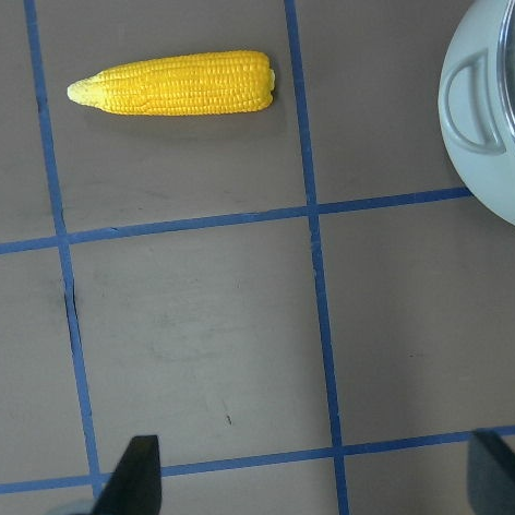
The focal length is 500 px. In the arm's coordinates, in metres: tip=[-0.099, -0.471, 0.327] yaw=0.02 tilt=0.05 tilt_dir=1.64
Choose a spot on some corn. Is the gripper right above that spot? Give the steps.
Corn: at (225, 82)
Spot straight below the gripper: (284, 304)
Gap right in the image ≈ -0.050 m
Gap up in the image ≈ 0.197 m
Image right, in the arm's axes = (cos(yaw), sin(yaw)) = (cos(0.02), sin(0.02)) = (1.000, 0.020)
Image up, in the arm's axes = (-sin(yaw), cos(yaw)) = (-0.020, 1.000)
Move = gap right × image right + gap up × image up = -0.050 × (1.000, 0.020) + 0.197 × (-0.020, 1.000) = (-0.054, 0.196) m
Target = tip + move = (-0.099, -0.471) + (-0.054, 0.196) = (-0.153, -0.275) m
Distance to move = √((-0.054)² + 0.196²) = 0.203 m
Lined up (within 0.02 m)? 0.203 ≥ 0.02, so no
